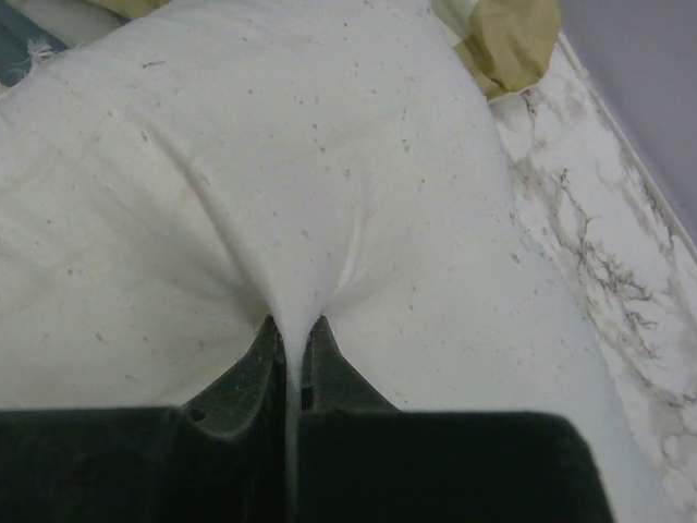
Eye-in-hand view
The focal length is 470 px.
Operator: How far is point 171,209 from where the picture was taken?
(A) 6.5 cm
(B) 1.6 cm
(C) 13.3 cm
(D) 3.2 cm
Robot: C
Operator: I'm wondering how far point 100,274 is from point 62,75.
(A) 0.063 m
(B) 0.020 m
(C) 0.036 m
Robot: A
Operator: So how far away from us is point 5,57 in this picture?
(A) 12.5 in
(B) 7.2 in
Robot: A
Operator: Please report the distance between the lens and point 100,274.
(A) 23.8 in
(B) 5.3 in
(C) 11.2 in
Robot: B
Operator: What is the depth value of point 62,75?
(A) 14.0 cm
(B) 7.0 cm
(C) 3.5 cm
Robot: A
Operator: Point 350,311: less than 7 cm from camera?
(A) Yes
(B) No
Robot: B
